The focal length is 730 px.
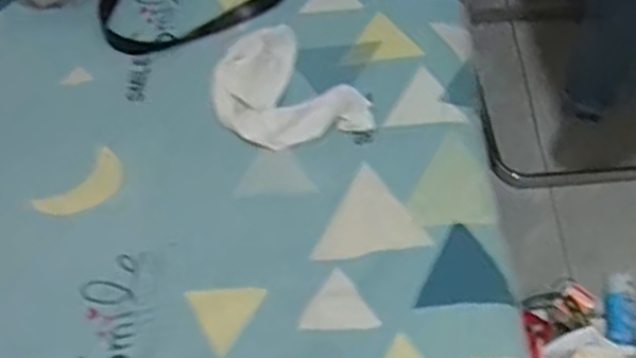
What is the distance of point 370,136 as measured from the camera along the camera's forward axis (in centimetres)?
104.7

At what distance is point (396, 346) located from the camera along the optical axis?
87.5 cm

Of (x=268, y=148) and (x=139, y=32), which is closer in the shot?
(x=268, y=148)

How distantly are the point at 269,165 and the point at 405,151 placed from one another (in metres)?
0.192

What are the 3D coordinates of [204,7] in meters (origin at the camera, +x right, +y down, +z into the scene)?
(-0.194, -0.291, 1.248)

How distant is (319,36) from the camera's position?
3.729 ft

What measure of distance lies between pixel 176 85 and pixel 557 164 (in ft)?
2.956

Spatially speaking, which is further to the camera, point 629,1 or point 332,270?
point 629,1

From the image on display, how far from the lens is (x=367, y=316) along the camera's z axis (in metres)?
0.901

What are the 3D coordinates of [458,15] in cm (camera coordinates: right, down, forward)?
(22.1, -25.8, 116.0)

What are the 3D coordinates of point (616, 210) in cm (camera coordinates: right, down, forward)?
(65.0, 6.9, 161.3)

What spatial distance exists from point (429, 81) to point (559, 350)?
1.408 ft

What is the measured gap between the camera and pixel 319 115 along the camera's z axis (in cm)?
106.7

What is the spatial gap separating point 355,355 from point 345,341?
0.067 feet

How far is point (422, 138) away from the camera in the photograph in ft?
3.424

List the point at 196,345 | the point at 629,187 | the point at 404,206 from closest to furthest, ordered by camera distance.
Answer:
the point at 196,345, the point at 404,206, the point at 629,187

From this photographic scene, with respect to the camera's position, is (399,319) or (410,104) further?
(410,104)

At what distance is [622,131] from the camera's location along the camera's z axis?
1.631 metres

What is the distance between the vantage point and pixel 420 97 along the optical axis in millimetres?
1078

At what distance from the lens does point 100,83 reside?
1157 millimetres

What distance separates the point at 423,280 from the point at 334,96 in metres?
0.314

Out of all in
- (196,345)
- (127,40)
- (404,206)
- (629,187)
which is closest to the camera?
(196,345)

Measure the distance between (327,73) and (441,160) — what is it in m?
0.225
